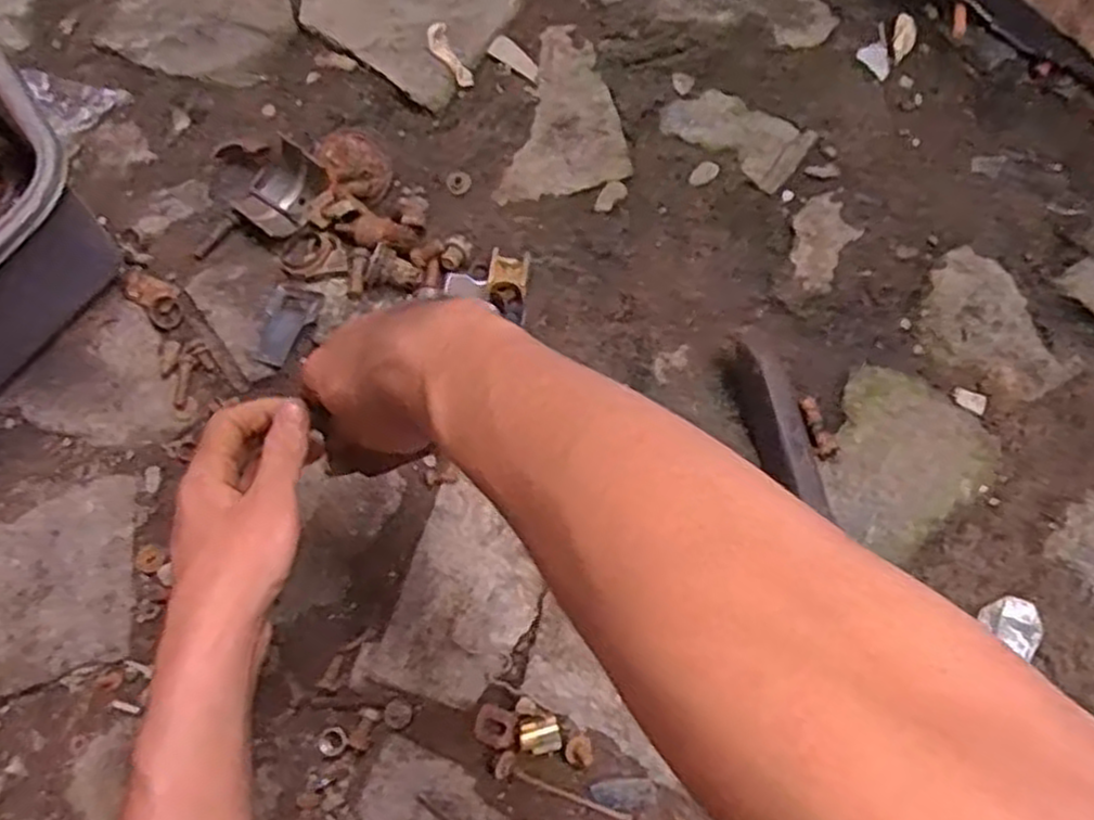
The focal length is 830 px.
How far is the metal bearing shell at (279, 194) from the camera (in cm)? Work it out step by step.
Opposite edges: (312, 155), (257, 229)
Physical span: about 7.0 cm
Span in the image = sqrt((312 - 257)^2 + (229 - 155)^2) = 92 px
Depth = focal length * physical span / span in the image = 830 * 7.0 / 92 = 63.2 cm
